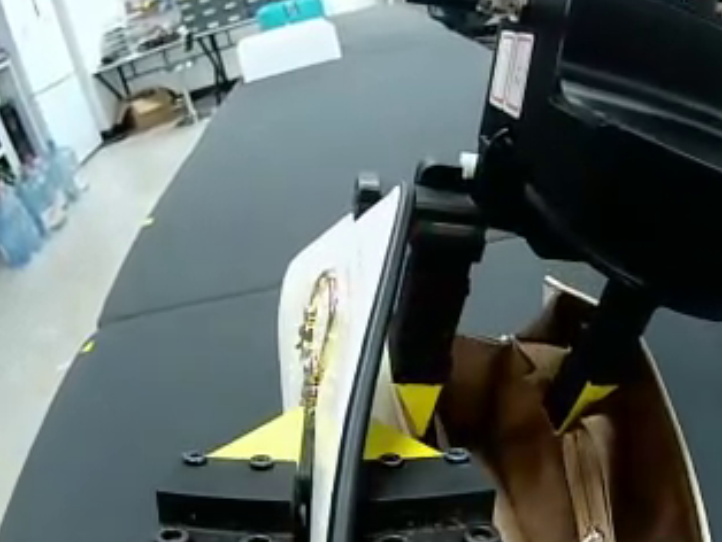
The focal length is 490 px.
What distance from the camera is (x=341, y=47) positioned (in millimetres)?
1570

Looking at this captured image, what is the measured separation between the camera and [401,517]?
0.250 ft

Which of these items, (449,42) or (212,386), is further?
(449,42)

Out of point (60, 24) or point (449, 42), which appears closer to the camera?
point (449, 42)

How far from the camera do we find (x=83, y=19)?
13.370ft

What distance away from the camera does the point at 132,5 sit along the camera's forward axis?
14.293ft

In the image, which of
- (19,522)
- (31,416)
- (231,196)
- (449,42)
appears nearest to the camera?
(19,522)

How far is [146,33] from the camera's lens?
14.604 feet

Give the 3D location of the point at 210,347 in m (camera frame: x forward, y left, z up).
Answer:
(0.431, 0.138, -0.072)

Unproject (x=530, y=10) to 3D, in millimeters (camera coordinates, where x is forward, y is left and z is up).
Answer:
(125, -53, 77)

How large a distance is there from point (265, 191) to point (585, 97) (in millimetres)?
616

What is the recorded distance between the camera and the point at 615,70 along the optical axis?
0.11m

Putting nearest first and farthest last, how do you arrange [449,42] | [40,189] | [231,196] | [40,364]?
1. [231,196]
2. [449,42]
3. [40,364]
4. [40,189]

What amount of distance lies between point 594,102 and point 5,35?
4742mm

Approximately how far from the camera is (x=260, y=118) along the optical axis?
1021mm

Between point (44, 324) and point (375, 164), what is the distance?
2.09 meters

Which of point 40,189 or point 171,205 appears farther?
point 40,189

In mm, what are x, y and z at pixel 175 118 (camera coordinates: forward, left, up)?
(4788, 1982, 1636)

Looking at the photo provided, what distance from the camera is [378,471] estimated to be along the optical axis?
85 mm

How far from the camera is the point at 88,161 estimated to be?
13.815 feet

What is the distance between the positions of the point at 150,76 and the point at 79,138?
1.10 meters

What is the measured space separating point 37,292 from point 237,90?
1.85 m

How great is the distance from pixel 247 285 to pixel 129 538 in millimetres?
290
